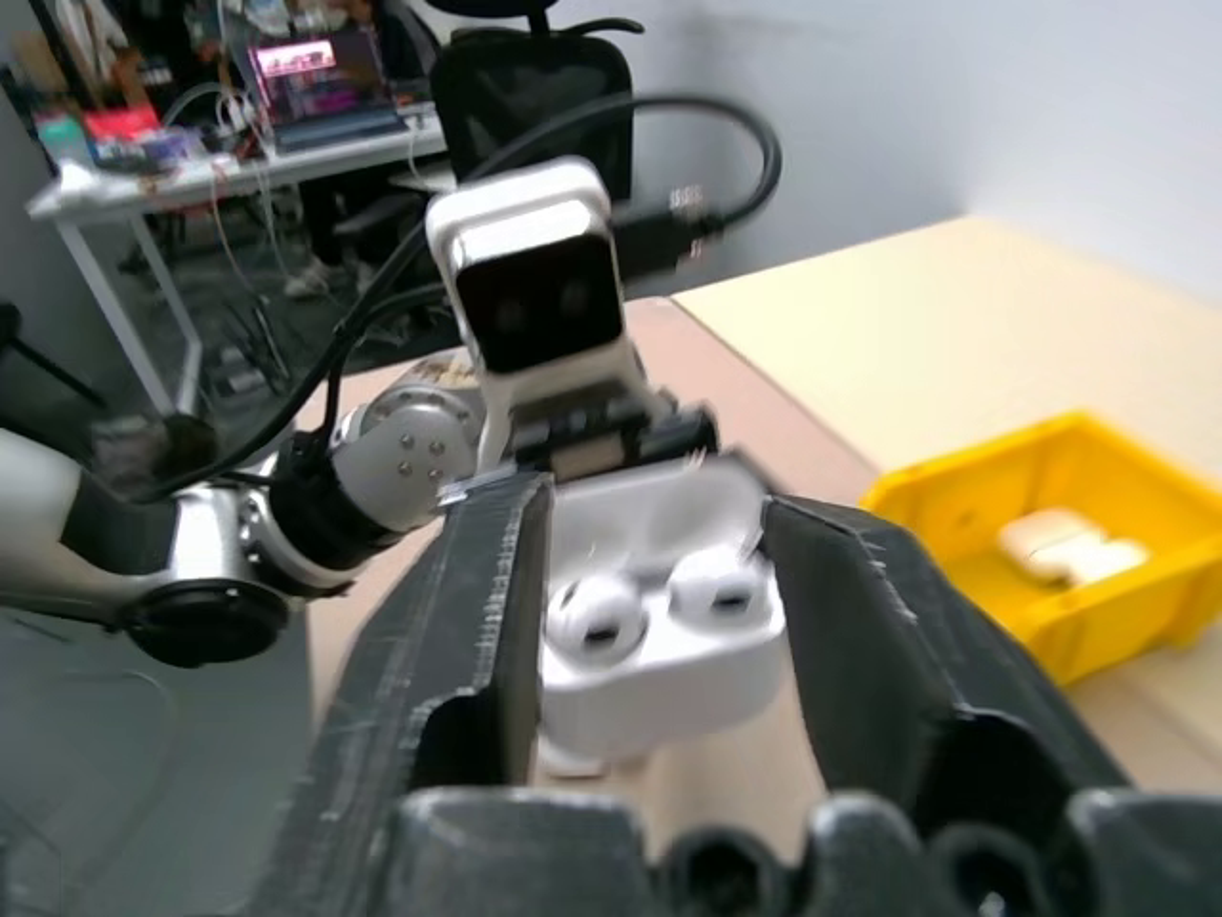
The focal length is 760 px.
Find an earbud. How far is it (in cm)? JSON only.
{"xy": [596, 619], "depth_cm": 13.3}
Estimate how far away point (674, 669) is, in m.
0.13
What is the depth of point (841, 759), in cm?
7.4
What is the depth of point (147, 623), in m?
0.30
